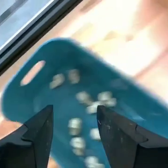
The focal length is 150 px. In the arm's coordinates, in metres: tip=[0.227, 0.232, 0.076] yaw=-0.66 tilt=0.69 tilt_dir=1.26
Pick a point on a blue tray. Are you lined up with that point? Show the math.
Blue tray: pixel (130, 107)
Going straight down, the gripper lands at: (88, 119)
Gap right in the image ≈ 0.048 m
Gap up in the image ≈ 0.012 m
Image right, in the arm's axes = (cos(yaw), sin(yaw)) = (cos(-0.66), sin(-0.66)) = (0.790, -0.613)
Image up, in the arm's axes = (-sin(yaw), cos(yaw)) = (0.613, 0.790)
Move = gap right × image right + gap up × image up = 0.048 × (0.790, -0.613) + 0.012 × (0.613, 0.790) = (0.045, -0.020) m
New position = tip + move = (0.227, 0.232) + (0.045, -0.020) = (0.272, 0.212) m
Length of the move = √(0.045² + (-0.020)²) = 0.049 m
Lined up (within 0.02 m)? 0.049 ≥ 0.02, so no
